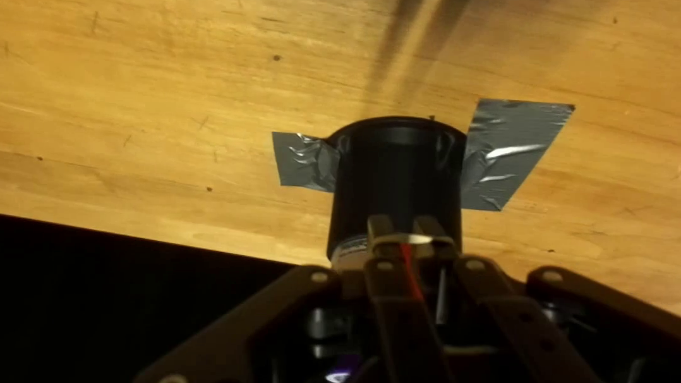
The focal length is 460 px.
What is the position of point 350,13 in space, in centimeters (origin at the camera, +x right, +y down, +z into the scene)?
(0.4, -8.0, 20.6)

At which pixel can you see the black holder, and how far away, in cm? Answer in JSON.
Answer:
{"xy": [397, 184], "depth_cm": 26.2}

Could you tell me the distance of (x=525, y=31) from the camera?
0.21 meters

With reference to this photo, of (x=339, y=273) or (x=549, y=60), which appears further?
(x=549, y=60)

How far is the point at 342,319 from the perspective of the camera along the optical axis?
121mm

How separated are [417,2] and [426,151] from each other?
0.10 metres

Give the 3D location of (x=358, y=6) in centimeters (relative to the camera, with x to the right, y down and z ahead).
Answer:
(0.8, -8.1, 20.2)

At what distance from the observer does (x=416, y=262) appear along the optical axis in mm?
163

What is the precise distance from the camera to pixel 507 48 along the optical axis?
0.712 ft

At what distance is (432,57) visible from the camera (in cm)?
22.6

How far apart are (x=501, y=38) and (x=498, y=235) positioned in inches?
8.63

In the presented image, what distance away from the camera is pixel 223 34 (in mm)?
223

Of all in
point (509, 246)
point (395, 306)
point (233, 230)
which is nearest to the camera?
point (395, 306)

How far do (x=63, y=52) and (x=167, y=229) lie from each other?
0.23 meters

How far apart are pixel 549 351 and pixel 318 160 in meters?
0.24

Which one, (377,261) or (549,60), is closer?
(377,261)

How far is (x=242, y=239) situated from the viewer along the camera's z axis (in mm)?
454

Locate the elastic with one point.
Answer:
(414, 239)

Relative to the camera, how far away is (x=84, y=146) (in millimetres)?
329
